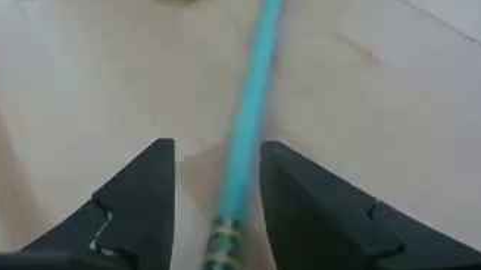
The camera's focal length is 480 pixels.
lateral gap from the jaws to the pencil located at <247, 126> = Right by 0.011m.
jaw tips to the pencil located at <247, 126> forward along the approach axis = 0.031m.
